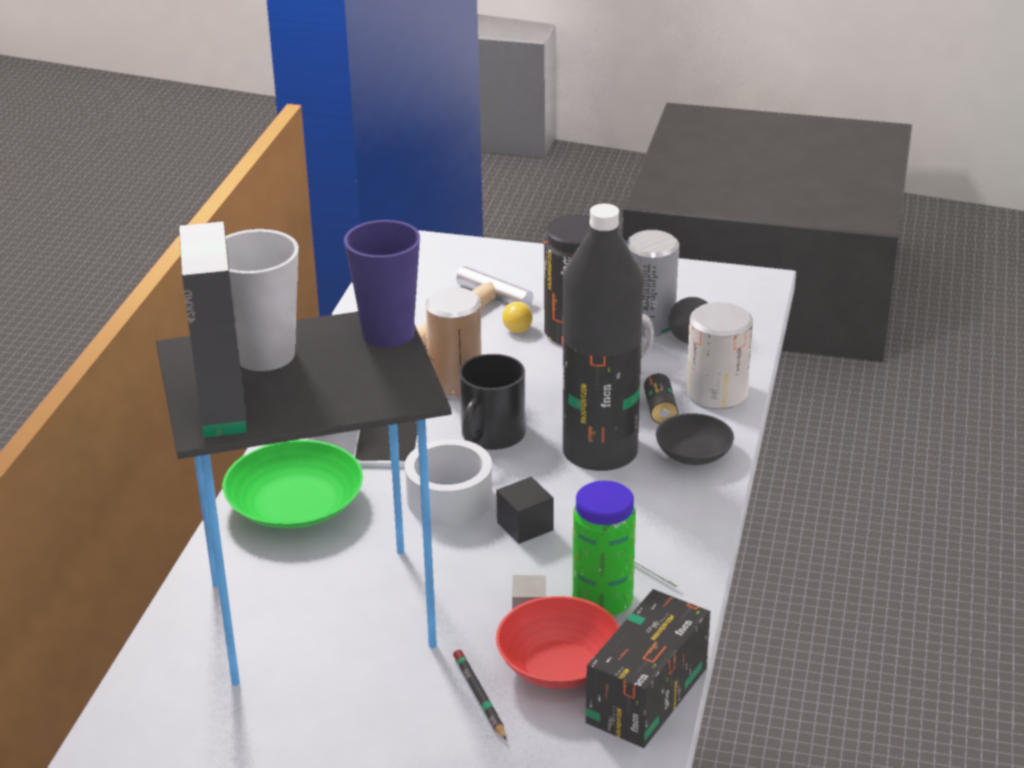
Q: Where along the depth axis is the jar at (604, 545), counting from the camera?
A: I'd say 5.7 ft.
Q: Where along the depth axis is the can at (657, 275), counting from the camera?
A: I'd say 7.2 ft.
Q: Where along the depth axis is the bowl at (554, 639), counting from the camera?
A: I'd say 5.8 ft.
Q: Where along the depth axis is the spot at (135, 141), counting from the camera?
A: I'd say 15.8 ft.
